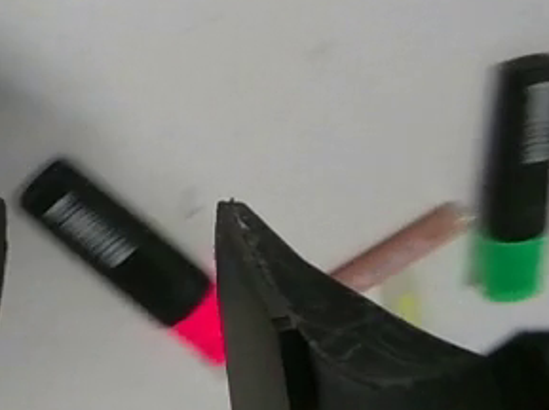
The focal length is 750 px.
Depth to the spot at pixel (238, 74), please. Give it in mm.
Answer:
approximately 246 mm
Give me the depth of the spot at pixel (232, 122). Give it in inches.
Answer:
approximately 10.0 in
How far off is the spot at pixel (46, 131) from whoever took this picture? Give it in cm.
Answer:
approximately 22.8 cm
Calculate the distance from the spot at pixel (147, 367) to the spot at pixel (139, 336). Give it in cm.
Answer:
approximately 1.7 cm
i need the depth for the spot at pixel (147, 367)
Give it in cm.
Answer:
approximately 29.8 cm
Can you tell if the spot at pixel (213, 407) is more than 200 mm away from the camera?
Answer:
yes
